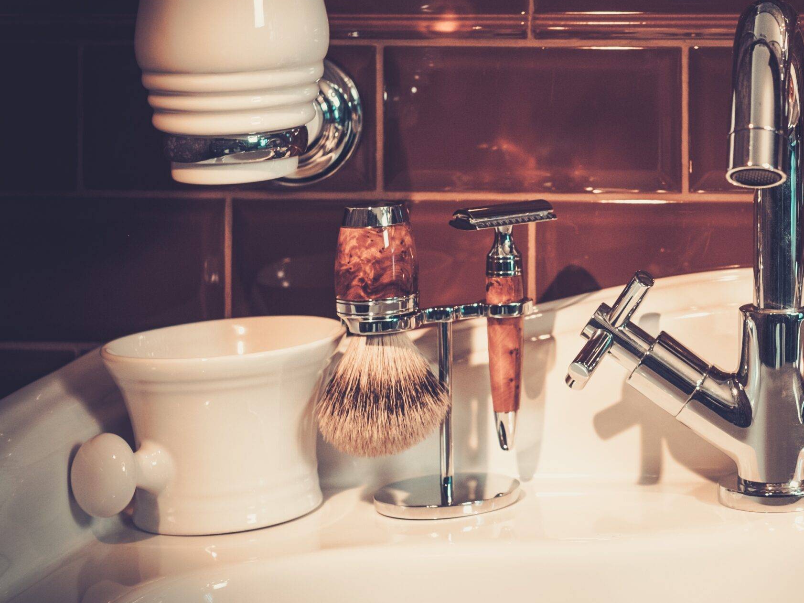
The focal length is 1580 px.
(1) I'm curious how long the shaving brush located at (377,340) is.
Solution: Roughly 4.4 inches at its longest.
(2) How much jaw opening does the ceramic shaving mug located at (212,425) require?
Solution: Around 4.1 inches across.
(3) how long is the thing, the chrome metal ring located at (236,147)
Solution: Around 2.5 inches, longest side.
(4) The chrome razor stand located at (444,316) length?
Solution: Maybe 5.9 inches.
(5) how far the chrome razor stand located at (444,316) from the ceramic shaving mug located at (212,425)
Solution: Around 4.5 inches.
